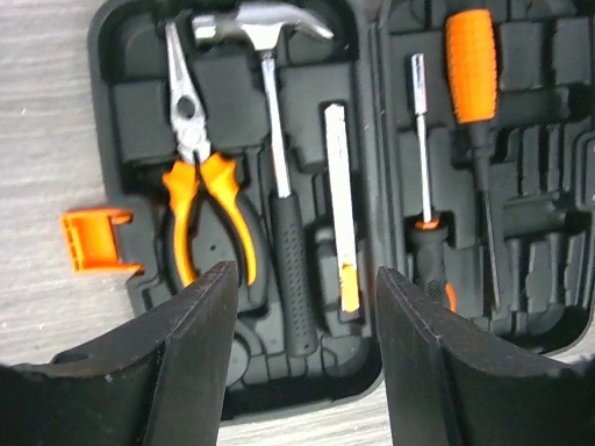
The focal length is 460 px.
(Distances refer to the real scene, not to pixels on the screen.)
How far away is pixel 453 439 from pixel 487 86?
0.240 meters

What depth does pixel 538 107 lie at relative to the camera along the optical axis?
0.963 feet

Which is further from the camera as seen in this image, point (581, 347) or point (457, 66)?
point (581, 347)

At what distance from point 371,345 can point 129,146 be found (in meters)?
0.198

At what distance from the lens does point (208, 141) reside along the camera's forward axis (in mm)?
250

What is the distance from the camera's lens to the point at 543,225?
311 mm

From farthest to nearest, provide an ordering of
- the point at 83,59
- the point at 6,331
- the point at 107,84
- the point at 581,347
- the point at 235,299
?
the point at 581,347
the point at 6,331
the point at 83,59
the point at 107,84
the point at 235,299

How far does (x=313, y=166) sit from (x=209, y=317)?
16.7 centimetres

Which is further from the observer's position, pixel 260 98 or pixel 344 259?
pixel 344 259

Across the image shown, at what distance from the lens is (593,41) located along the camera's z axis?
26.8 centimetres

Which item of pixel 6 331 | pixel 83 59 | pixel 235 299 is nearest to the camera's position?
pixel 235 299

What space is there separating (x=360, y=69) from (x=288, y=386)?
20.5 cm

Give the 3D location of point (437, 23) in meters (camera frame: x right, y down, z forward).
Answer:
(0.084, -0.119, 0.269)

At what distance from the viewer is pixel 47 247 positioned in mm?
273

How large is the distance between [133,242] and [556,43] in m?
0.273

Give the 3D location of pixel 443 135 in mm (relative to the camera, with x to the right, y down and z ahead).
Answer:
(87, -52, 270)

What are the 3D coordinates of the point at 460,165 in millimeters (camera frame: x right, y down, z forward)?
(102, -36, 281)

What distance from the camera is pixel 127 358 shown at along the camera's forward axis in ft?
0.241

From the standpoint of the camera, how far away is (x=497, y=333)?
1.059 feet

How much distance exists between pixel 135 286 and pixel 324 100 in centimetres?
14.7

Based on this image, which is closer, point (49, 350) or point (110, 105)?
point (110, 105)

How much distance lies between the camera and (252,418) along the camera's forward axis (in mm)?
289

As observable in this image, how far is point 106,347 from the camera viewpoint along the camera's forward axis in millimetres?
80
